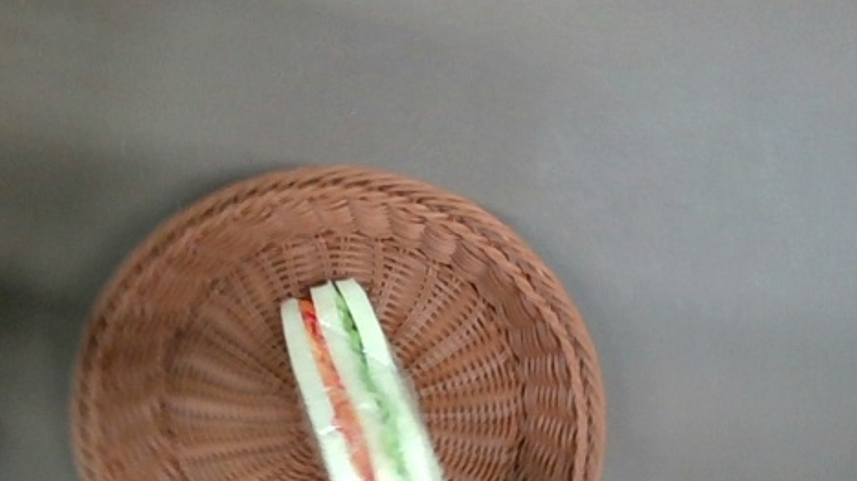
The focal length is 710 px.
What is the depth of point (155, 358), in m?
0.418
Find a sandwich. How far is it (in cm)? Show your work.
Location: (362, 413)
Edges: (313, 437), (416, 401)
Apparent size = sqrt((416 - 313)^2 + (437 - 401)^2) = 109 px
Real size ≈ 5.4 cm
Depth = focal length * real size / apparent size = 710 * 5.4 / 109 = 35.2 cm
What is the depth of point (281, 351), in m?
0.417
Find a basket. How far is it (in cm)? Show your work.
Location: (500, 279)
Edges: (72, 418), (604, 418)
Apparent size = 604 - 72 = 532 px
Real size ≈ 29.2 cm
Depth = focal length * real size / apparent size = 710 * 29.2 / 532 = 39.0 cm
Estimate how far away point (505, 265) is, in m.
0.363
